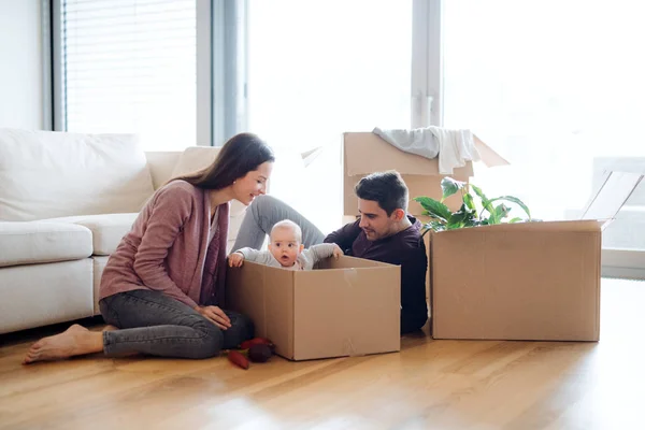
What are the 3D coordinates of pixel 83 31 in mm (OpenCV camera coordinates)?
(-1714, -1313, 5227)

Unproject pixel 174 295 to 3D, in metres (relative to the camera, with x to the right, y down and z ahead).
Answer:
(-0.47, 0.26, 2.33)

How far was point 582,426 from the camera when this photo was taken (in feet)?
5.31

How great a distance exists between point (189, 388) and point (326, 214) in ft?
7.79

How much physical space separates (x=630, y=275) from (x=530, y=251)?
1867mm

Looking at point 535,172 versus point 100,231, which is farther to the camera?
point 535,172

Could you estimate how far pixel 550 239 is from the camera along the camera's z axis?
2434 millimetres

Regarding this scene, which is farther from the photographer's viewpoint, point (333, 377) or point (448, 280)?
point (448, 280)

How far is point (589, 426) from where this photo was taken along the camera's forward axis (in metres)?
1.62

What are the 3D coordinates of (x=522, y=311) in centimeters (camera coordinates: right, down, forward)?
(68, 33, 247)

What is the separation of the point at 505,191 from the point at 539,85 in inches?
24.6

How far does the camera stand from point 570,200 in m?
4.07

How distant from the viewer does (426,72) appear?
4223 mm

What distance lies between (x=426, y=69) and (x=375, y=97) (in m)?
0.34

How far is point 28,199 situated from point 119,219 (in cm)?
56

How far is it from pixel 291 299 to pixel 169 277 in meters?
0.46

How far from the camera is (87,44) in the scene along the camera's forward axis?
5227 millimetres

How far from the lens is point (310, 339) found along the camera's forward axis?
2.19 m

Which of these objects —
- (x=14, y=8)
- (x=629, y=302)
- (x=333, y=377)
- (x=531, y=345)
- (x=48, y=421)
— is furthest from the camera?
(x=14, y=8)

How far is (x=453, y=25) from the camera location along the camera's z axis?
4.22 metres

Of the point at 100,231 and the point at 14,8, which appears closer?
the point at 100,231

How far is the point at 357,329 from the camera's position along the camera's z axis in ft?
7.39

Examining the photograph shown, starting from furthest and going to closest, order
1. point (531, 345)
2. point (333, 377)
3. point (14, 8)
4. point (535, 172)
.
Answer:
1. point (14, 8)
2. point (535, 172)
3. point (531, 345)
4. point (333, 377)
